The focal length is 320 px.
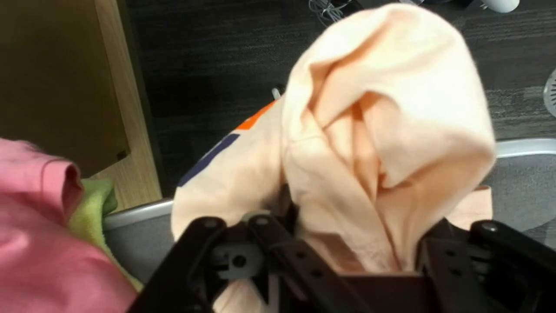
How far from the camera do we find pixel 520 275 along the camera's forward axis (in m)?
0.11

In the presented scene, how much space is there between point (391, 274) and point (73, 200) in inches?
7.13

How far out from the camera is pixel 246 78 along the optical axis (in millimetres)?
1212

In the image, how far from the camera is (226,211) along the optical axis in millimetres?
136

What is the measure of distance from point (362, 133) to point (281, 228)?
5.2 centimetres

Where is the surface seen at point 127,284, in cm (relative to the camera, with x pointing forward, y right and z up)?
(18.0, -8.6, -7.2)

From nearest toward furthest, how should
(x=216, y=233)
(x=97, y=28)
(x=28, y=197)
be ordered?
(x=216, y=233)
(x=28, y=197)
(x=97, y=28)

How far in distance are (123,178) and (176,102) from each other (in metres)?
0.75

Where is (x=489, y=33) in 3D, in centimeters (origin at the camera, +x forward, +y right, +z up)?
(111.1, 73.2, 43.3)

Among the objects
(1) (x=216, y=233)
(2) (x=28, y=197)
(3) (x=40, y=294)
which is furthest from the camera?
(2) (x=28, y=197)

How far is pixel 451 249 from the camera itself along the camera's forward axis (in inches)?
3.86

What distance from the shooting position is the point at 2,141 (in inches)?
8.01

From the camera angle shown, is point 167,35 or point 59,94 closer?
point 59,94

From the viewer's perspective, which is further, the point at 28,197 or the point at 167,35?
the point at 167,35

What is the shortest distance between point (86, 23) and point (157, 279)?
0.50 meters

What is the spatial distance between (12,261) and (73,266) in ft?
0.08

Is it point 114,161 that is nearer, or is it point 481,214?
point 481,214

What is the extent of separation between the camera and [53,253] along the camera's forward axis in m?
0.15

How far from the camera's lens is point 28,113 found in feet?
1.18

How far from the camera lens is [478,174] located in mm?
116

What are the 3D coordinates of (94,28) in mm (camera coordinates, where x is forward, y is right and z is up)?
(478, -278, 194)

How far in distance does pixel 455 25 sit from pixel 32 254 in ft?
4.29

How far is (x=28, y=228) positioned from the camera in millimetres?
150
